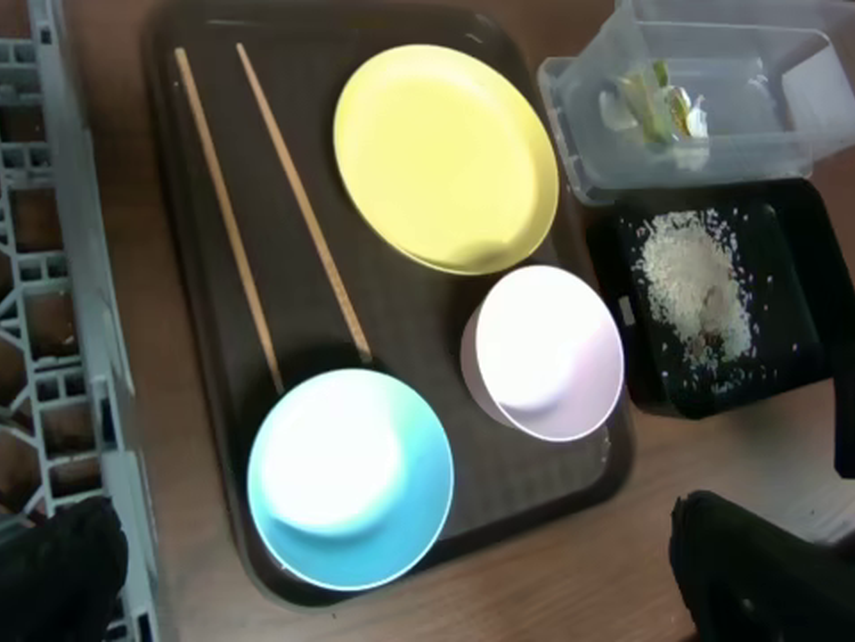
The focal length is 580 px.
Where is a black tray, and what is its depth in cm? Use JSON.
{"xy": [526, 480], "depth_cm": 41.4}
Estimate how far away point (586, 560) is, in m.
0.417
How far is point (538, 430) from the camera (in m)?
0.401
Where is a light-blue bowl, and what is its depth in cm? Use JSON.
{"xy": [348, 462], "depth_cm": 36.7}
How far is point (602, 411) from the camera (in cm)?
40.3
